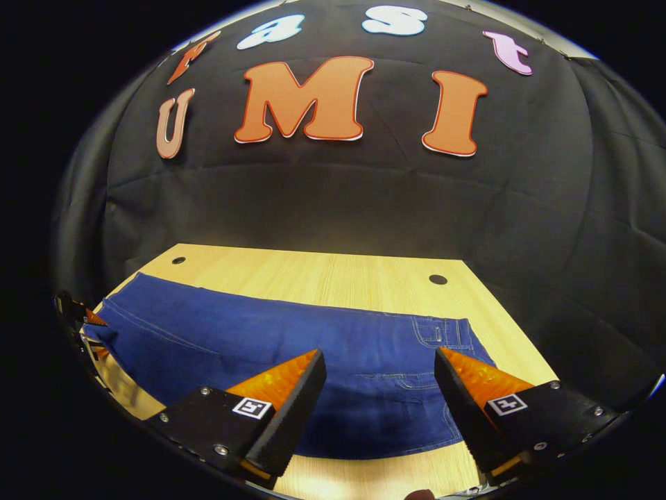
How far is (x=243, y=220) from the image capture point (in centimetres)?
63.9

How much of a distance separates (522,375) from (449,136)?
0.630 m

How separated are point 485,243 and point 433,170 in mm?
334

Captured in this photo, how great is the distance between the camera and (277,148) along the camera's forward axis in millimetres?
523

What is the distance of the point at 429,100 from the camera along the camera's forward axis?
0.412 m

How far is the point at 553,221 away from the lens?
422mm

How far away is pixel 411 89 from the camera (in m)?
0.405

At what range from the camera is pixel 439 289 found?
1.625 feet

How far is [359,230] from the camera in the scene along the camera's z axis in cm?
62.6

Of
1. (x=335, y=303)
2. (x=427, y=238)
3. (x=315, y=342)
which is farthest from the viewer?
(x=427, y=238)

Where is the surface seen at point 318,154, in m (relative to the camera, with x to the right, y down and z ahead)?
(-0.046, -0.275, 0.524)

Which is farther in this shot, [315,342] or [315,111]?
[315,111]

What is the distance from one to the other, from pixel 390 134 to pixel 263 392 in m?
0.594

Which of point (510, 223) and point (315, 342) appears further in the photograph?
point (510, 223)

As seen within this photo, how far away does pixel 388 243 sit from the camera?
2.098 feet

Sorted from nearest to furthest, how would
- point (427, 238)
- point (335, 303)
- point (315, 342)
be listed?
point (315, 342), point (335, 303), point (427, 238)

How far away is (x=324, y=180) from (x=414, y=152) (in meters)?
0.248

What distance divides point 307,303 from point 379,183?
0.376 m

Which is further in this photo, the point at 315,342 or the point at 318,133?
the point at 318,133

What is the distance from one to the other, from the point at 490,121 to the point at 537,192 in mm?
290

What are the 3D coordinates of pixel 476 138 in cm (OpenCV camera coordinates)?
(37.1, -35.5, 44.0)

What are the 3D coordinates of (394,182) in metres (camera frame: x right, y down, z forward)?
(0.154, -0.202, 0.541)

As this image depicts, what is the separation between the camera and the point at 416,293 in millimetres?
481
